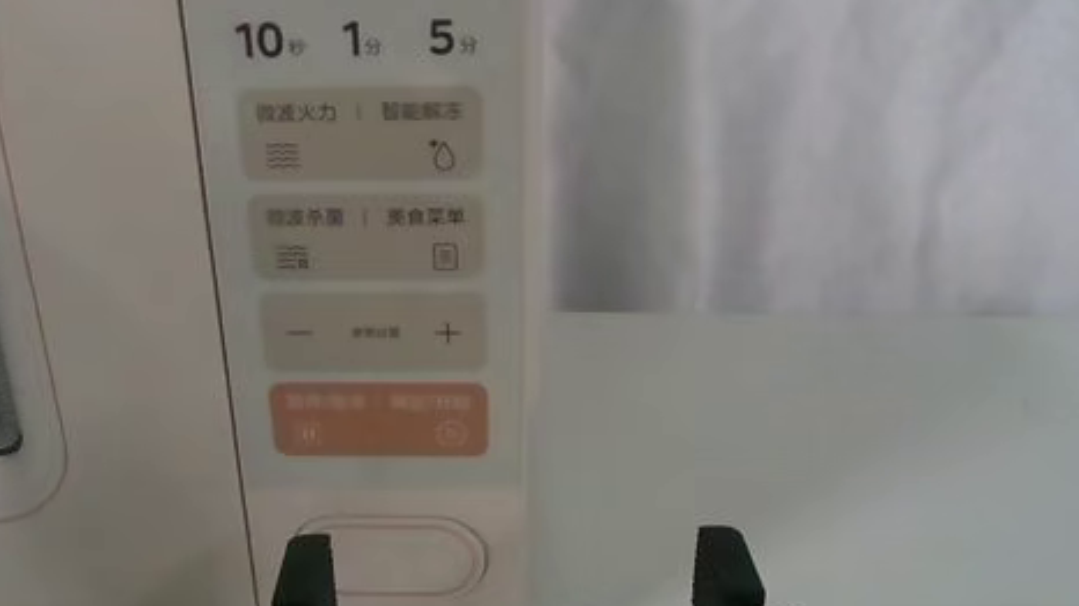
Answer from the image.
Q: Roughly how far is the orange key @ (380, 422) from the control panel @ (357, 158) in the actual scene?
A: 7.3 cm.
Q: From this vantage point, how far off is the button @ (401, 558)?
A: 26.2 cm.
Q: Measure longest side of the orange key @ (380, 422).
A: 5.8 cm.
